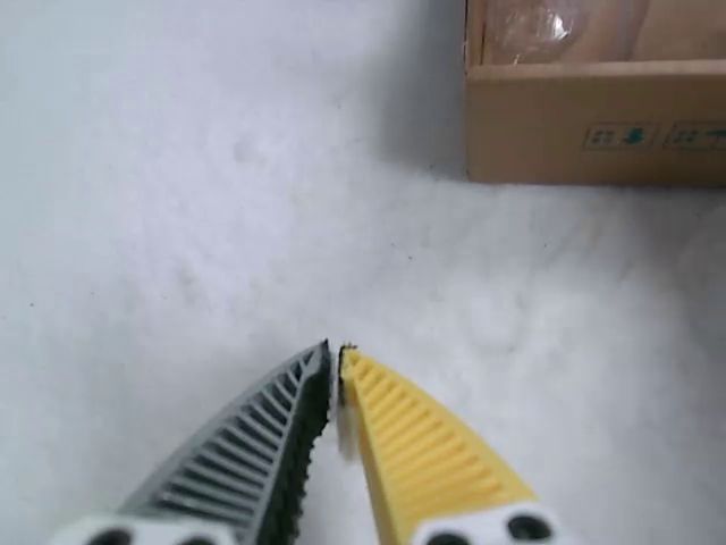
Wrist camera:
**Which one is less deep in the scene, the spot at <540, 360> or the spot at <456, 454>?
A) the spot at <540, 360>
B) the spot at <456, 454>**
B

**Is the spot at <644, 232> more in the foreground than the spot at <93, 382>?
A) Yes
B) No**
A

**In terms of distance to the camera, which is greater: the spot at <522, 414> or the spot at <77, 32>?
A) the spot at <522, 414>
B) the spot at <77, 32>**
B

